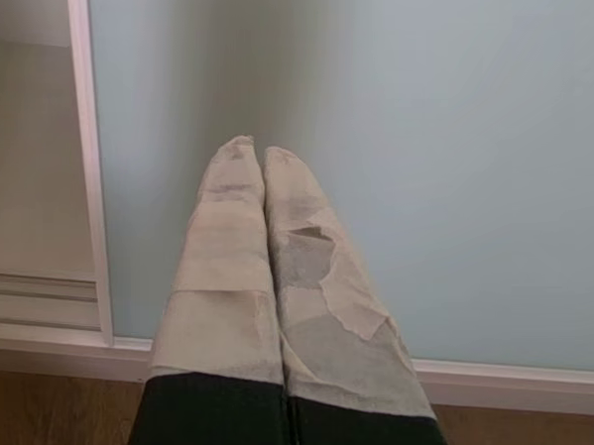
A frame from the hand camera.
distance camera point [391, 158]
Along the camera's viewing axis, point [391, 158] is 56.2 centimeters out.
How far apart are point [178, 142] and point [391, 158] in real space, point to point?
Point [178, 142] and point [391, 158] sit about 18.2 centimeters from each other.
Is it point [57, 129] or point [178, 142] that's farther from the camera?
Checking point [57, 129] against point [178, 142], the farther from the camera turns out to be point [57, 129].
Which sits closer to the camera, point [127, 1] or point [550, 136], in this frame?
Point [127, 1] and point [550, 136] differ in depth, and the closer of them is point [127, 1].
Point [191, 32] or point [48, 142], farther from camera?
Between point [48, 142] and point [191, 32], the one that lies farther from the camera is point [48, 142].
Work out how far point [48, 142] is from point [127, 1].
A straight line from point [48, 142] to point [127, 1] would be 64.0 centimeters long.
